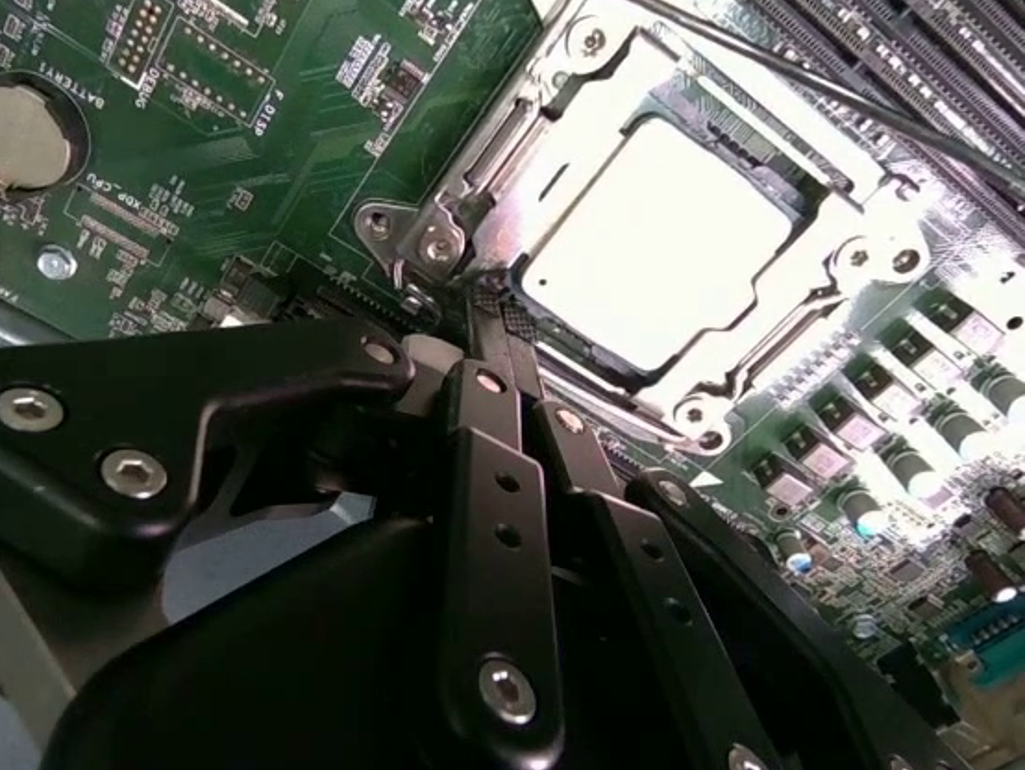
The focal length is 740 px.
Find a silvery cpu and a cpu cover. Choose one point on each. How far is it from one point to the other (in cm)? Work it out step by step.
Silvery cpu: at (646, 247), depth ≈ 14.3 cm
Cpu cover: at (776, 345), depth ≈ 15.8 cm
Gap across the image ≈ 3.7 cm
Depth gap = 15.8 - 14.3 = 1.5 cm
Distance = sqrt(gap across the image^2 + depth gap^2) = sqrt(3.7^2 + 1.5^2) = 4.0 cm
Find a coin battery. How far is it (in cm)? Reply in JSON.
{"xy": [19, 134], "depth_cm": 13.7}
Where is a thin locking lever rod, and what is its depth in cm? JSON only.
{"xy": [877, 108], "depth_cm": 13.2}
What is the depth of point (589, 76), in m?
0.13
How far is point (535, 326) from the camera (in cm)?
15.8
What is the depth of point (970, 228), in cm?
14.7
